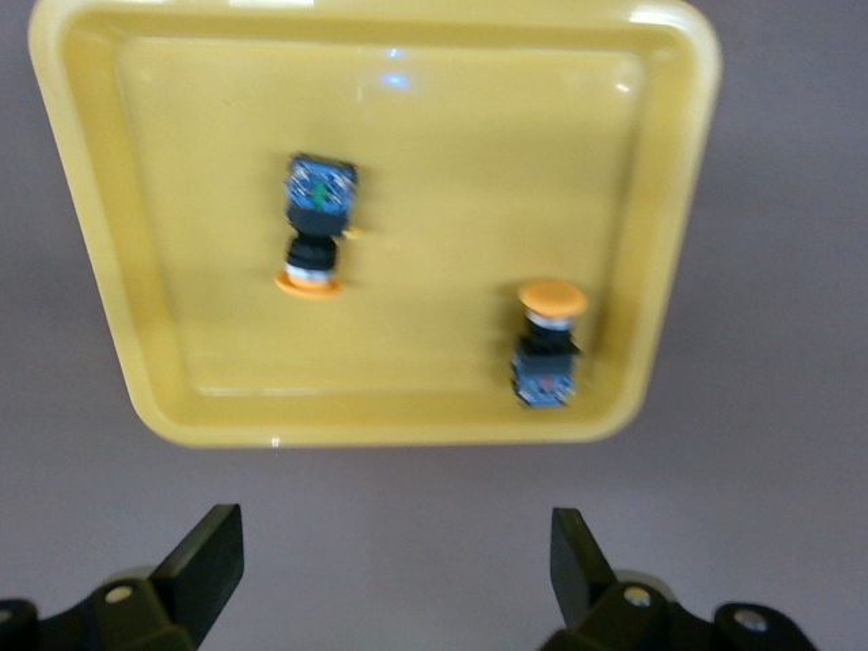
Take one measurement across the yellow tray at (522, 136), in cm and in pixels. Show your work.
Actual size: about 33.6 cm
Edges: (80, 223), (684, 223)
Apparent size = 684 - 80 = 604 px
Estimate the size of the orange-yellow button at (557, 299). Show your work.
Actual size: about 4.1 cm
Edges: (520, 299), (586, 299)
Apparent size = 586 - 520 = 66 px
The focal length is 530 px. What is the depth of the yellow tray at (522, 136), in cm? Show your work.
Depth = focal length * actual size / apparent size = 530 * 33.6 / 604 = 29.5 cm
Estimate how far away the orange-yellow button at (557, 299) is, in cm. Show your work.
Depth = focal length * actual size / apparent size = 530 * 4.1 / 66 = 32.9 cm
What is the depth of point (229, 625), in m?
0.472
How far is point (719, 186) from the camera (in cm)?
31.8
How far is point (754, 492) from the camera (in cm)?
43.3
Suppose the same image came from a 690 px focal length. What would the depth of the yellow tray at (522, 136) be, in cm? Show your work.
Depth = focal length * actual size / apparent size = 690 * 33.6 / 604 = 38.4 cm
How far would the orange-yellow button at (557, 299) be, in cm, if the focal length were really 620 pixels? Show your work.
Depth = focal length * actual size / apparent size = 620 * 4.1 / 66 = 38.5 cm
